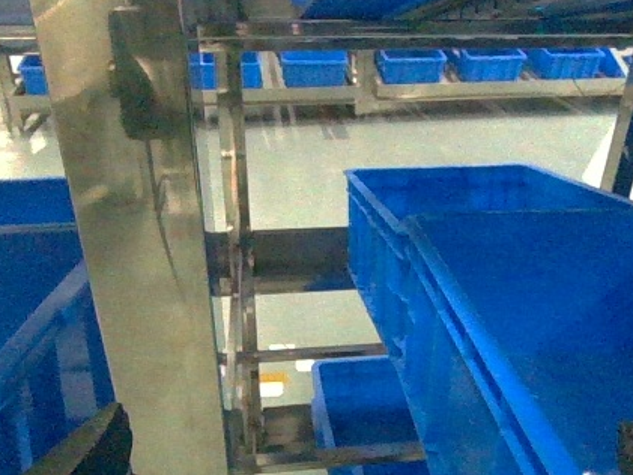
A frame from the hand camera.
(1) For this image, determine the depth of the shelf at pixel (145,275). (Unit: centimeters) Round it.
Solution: 19 cm
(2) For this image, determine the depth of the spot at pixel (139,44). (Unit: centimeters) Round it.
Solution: 16 cm
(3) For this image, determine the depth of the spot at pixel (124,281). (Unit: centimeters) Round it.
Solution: 19 cm
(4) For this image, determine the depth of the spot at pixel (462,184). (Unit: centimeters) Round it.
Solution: 104 cm
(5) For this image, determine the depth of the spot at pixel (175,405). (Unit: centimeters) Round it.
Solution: 21 cm
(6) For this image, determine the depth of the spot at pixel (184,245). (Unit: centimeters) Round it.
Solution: 19 cm
